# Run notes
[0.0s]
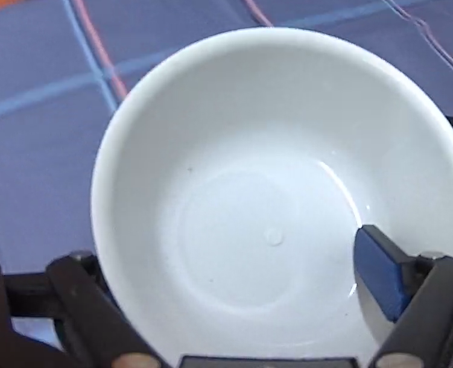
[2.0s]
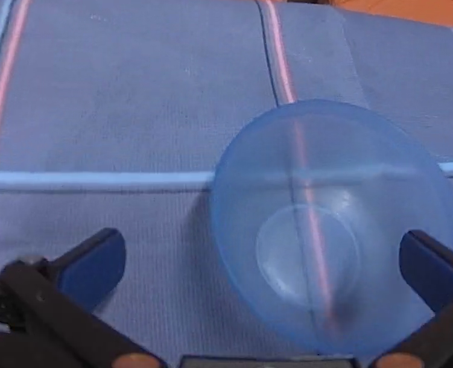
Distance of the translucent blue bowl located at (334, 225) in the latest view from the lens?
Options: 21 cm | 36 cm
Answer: 21 cm
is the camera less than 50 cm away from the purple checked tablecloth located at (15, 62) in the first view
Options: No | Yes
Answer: Yes
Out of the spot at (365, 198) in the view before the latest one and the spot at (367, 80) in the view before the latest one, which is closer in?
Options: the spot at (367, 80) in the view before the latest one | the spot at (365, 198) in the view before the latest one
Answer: the spot at (367, 80) in the view before the latest one
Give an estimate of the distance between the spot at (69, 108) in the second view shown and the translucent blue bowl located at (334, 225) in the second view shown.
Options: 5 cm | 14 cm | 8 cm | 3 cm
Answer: 14 cm
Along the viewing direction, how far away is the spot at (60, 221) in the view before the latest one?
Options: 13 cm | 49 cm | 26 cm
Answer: 26 cm
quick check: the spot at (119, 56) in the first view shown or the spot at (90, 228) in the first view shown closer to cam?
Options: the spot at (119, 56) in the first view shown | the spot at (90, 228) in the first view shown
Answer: the spot at (90, 228) in the first view shown
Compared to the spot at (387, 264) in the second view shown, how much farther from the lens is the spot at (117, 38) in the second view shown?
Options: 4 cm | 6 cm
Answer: 4 cm
